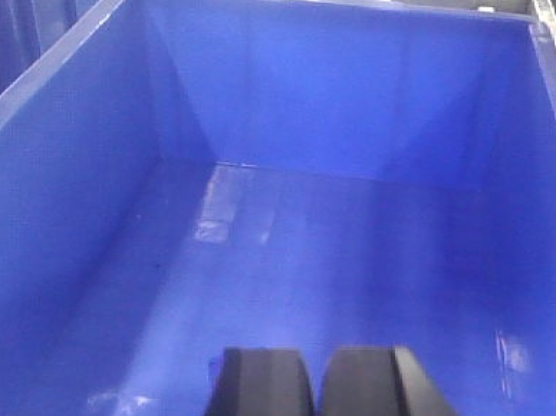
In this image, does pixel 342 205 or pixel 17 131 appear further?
pixel 342 205

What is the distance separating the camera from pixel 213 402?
0.099m

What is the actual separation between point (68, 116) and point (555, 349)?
13.27 inches

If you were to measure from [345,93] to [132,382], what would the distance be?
29.4 cm

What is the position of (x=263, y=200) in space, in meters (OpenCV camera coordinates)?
(-0.012, -0.007, 0.622)

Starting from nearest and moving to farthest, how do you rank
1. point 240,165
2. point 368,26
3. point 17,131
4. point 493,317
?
point 17,131, point 493,317, point 368,26, point 240,165

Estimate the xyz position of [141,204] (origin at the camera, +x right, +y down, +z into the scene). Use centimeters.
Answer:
(-11.6, -0.3, 61.6)

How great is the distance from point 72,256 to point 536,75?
0.347m

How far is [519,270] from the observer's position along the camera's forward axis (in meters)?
0.473

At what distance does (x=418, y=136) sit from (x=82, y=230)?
28.9 cm

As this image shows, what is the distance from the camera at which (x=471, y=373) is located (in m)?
0.474

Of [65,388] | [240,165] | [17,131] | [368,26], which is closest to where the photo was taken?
[17,131]

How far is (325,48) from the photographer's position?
0.587 metres

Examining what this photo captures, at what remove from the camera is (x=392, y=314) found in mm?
517

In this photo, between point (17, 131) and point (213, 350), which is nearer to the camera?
point (17, 131)

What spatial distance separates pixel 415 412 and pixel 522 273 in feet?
1.308

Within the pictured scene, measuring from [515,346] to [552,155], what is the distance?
4.98 inches

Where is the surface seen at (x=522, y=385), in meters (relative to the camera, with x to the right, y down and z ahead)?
(0.149, 0.108, 0.429)

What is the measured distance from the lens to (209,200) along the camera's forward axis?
2.040 feet

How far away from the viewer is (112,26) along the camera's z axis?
1.788ft

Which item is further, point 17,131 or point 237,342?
point 237,342

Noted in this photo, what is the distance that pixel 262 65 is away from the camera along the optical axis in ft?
1.992

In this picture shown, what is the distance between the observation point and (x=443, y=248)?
572 millimetres
